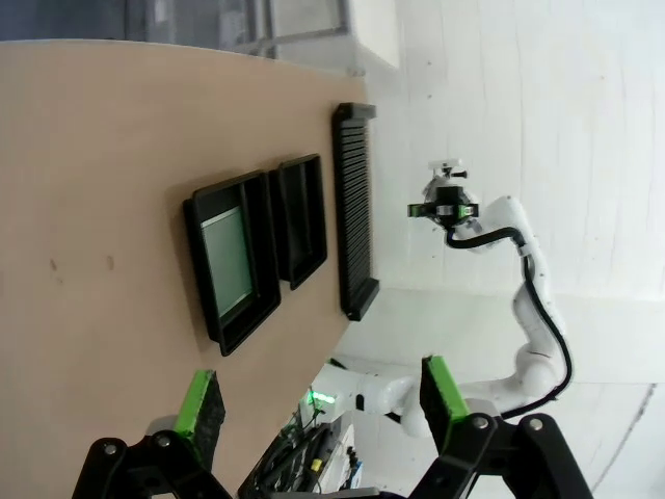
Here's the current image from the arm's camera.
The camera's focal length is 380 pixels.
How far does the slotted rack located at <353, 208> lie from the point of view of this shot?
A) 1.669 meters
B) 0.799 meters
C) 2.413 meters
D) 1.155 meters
B)
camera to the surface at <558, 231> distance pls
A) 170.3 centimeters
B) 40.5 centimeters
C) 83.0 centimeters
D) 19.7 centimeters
A)
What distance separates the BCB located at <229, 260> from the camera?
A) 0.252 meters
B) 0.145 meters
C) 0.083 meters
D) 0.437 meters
D)
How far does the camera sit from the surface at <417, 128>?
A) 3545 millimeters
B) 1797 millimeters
B)
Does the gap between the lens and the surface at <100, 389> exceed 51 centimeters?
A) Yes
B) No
B)
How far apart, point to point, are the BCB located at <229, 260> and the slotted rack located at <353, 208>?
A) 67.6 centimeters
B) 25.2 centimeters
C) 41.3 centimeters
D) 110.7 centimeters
C)
